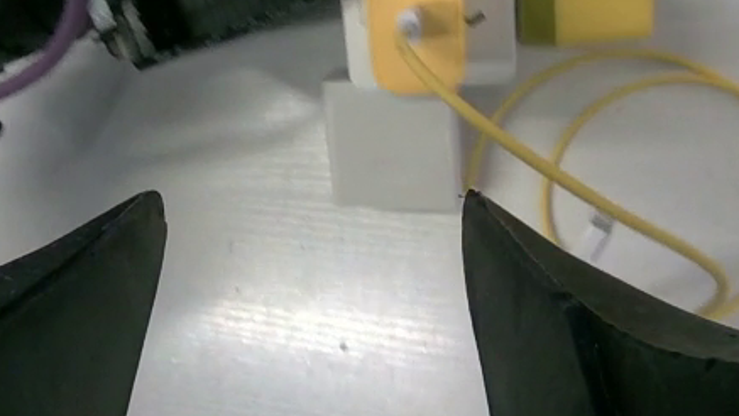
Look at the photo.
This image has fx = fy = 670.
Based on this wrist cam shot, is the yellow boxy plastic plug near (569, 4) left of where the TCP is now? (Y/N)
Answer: N
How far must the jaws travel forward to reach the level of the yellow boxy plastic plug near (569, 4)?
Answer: 9.8 cm
